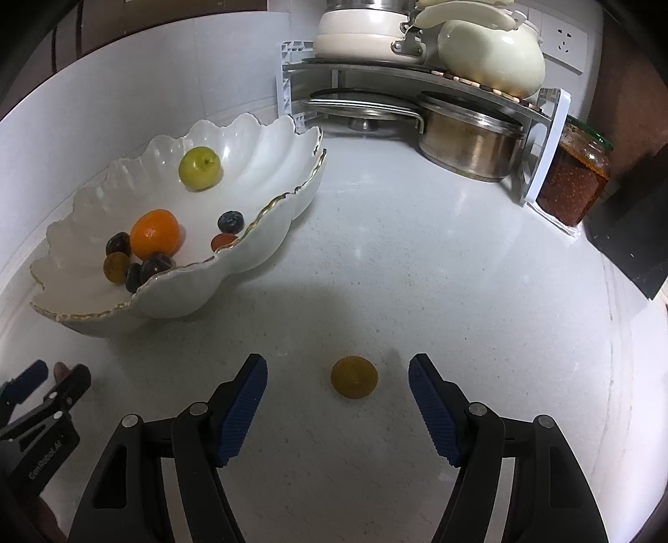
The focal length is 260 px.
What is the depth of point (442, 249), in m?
0.20
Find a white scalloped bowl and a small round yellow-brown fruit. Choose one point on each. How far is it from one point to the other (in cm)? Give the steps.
White scalloped bowl: pixel (272, 166), depth ≈ 23.3 cm
Small round yellow-brown fruit: pixel (353, 374), depth ≈ 11.8 cm
Offset in the image plane ≈ 17.8 cm
Depth offset = 23.3 - 11.8 = 11.5 cm
Total distance = √(offset in the image plane² + depth offset²) = √(17.8² + 11.5²) = 21.2 cm
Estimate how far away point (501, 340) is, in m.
0.15
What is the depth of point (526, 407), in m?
0.12
